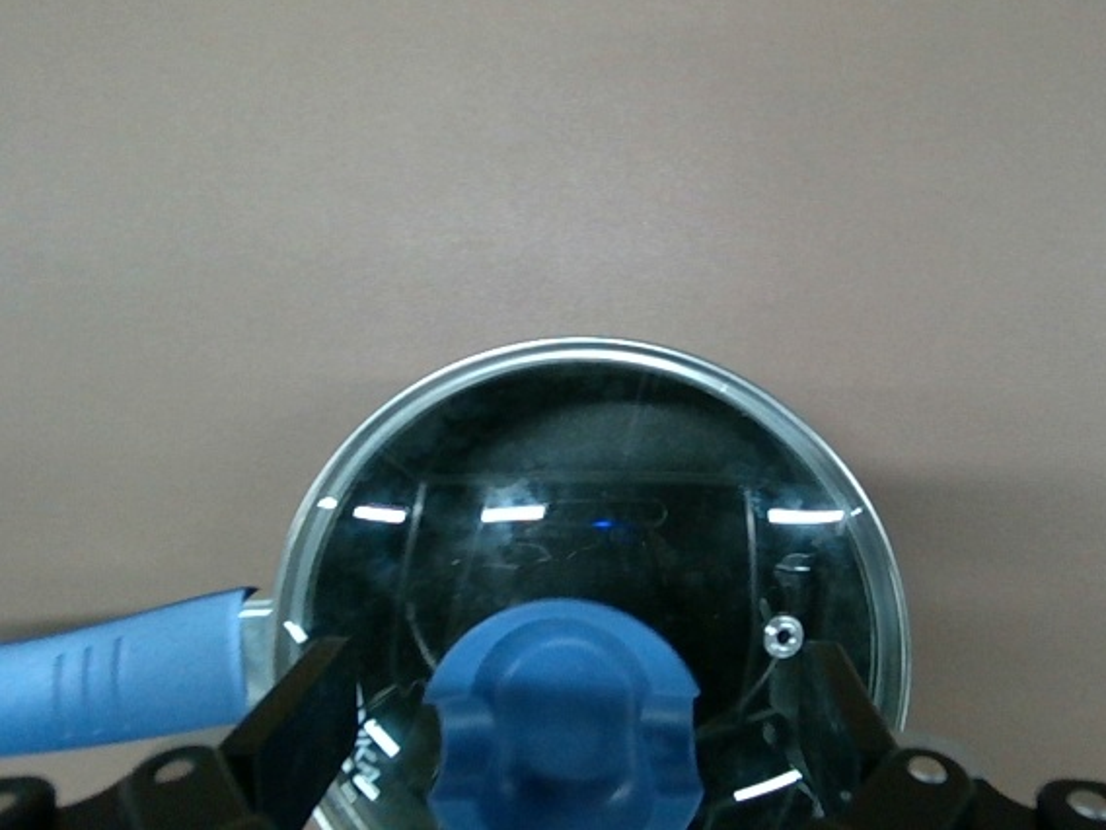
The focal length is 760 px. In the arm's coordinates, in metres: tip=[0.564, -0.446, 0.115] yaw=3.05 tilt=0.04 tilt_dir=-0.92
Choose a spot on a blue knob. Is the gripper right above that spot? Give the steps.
Blue knob: at (559, 714)
Going straight down, the gripper lands at: (581, 656)
Error right in the image ≈ -0.004 m
Error up in the image ≈ -0.009 m
Image right, in the arm's axes = (cos(yaw), sin(yaw)) = (cos(3.05), sin(3.05)) = (-0.996, 0.091)
Image up, in the arm's axes = (-sin(yaw), cos(yaw)) = (-0.091, -0.996)
Move = error right × image right + error up × image up = -0.004 × (-0.996, 0.091) + (-0.009) × (-0.091, -0.996) = (0.005, 0.009) m
Goal = tip + move = (0.564, -0.446) + (0.005, 0.009) = (0.569, -0.437) m
Length of the move = √(0.005² + 0.009²) = 0.010 m
Lined up (within 0.02 m)? 0.010 < 0.02, so yes
